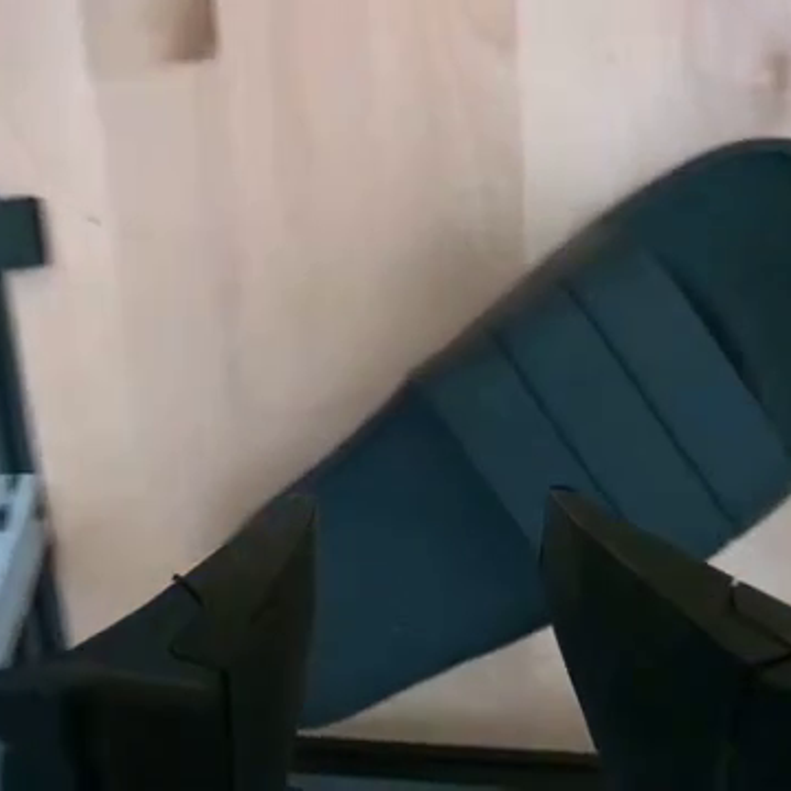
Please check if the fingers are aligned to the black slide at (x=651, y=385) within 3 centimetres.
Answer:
No
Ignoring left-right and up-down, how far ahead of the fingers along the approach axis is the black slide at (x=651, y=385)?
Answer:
2.5 inches
